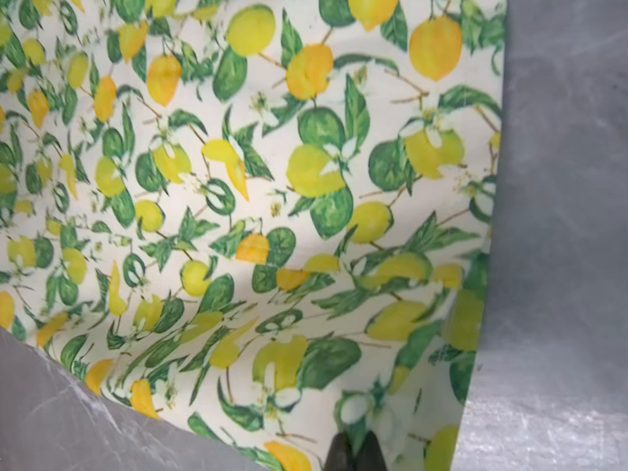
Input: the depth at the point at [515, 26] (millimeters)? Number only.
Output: 136
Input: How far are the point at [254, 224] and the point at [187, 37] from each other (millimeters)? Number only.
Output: 91
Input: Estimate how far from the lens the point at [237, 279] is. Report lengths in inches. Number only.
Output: 7.8
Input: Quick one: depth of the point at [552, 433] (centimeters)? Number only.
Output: 13.8
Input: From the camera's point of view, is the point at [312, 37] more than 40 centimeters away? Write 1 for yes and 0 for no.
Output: 0
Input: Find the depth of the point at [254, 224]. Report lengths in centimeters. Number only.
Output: 19.0
